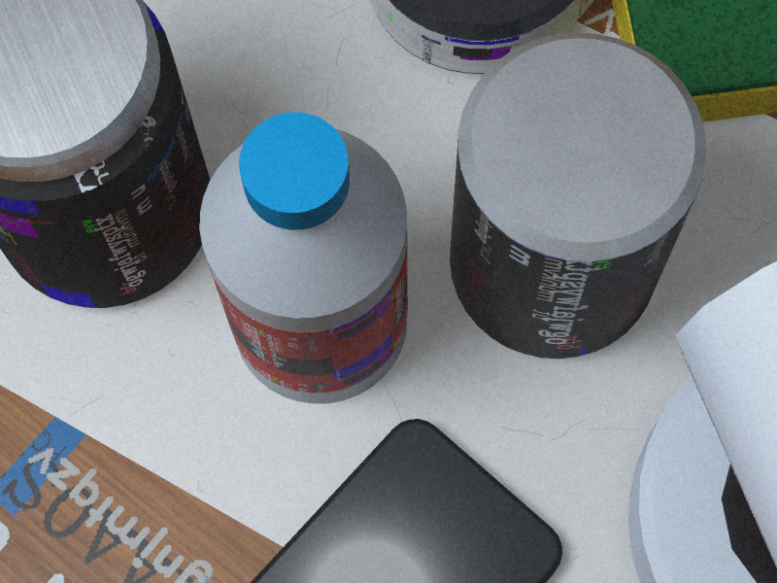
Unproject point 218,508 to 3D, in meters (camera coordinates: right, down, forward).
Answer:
(-0.059, 0.075, 0.555)

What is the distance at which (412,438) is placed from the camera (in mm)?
554

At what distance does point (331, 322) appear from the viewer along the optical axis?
481mm

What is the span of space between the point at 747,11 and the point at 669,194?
0.14m

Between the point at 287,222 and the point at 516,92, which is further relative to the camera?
the point at 516,92

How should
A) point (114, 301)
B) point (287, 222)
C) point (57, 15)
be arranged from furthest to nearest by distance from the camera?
point (114, 301) > point (57, 15) > point (287, 222)

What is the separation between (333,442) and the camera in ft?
1.84

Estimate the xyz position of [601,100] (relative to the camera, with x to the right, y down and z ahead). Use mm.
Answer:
(64, -57, 482)

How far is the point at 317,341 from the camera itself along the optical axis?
49.6 centimetres

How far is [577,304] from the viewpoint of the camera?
0.51 m

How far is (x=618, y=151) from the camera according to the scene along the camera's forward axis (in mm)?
477

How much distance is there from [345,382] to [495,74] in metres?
0.12

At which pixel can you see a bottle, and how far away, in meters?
(309,257), 0.460 meters

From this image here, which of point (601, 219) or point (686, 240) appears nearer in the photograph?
point (601, 219)

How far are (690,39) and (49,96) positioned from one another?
236mm

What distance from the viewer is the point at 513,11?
0.58 metres

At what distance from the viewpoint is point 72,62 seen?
0.47m

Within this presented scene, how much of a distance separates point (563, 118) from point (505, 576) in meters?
0.16
